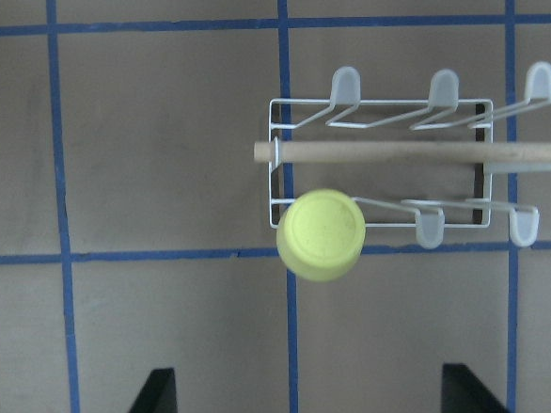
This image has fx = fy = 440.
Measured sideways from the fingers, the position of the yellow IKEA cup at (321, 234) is 21 mm to the right.
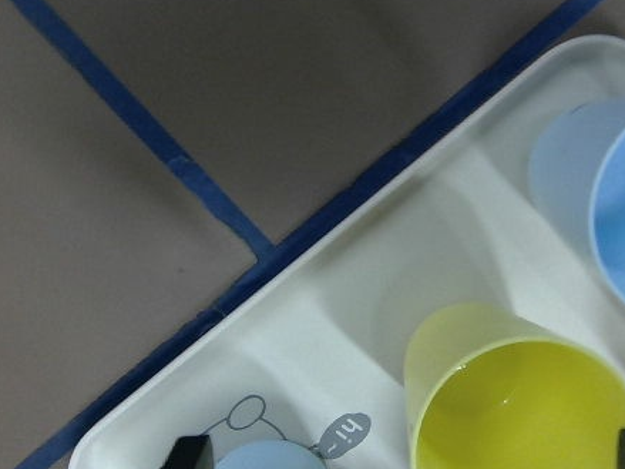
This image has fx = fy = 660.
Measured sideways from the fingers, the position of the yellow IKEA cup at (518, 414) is 53 mm to the right.
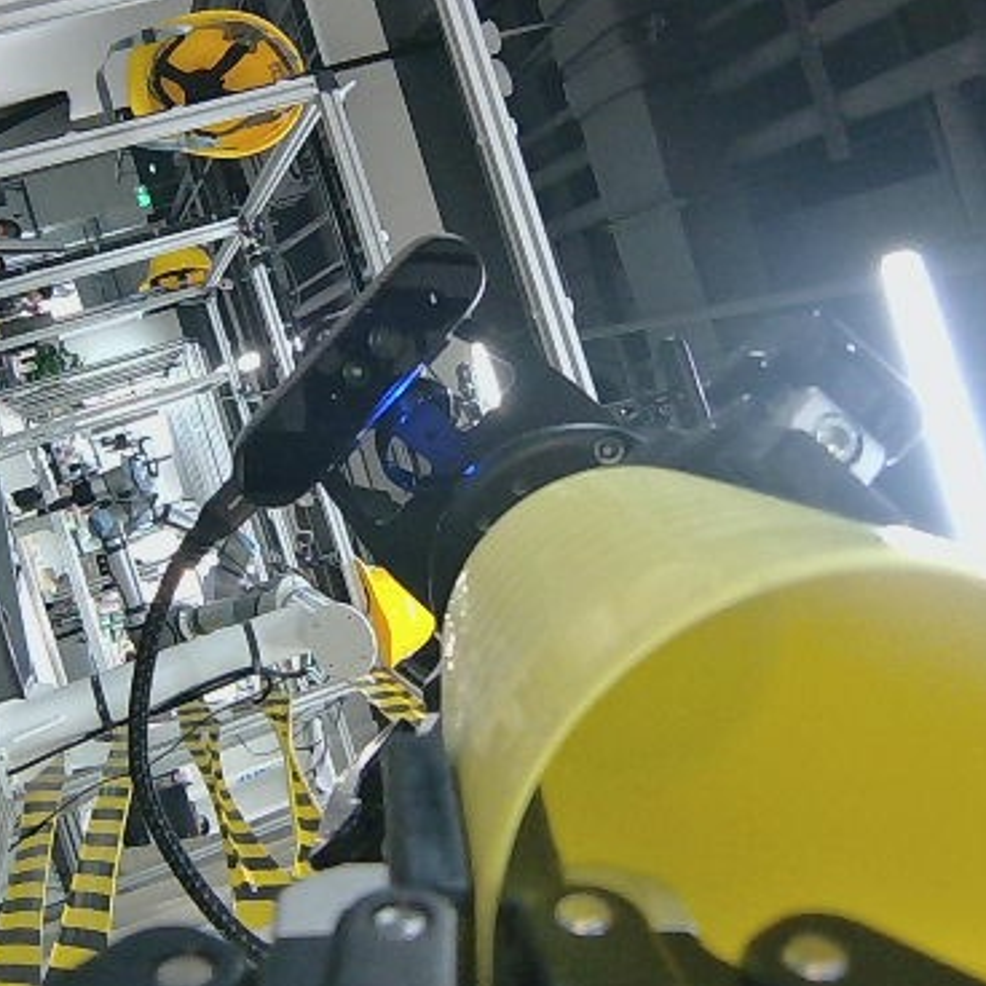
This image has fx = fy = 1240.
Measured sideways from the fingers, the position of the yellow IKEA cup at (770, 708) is 46 mm to the right.
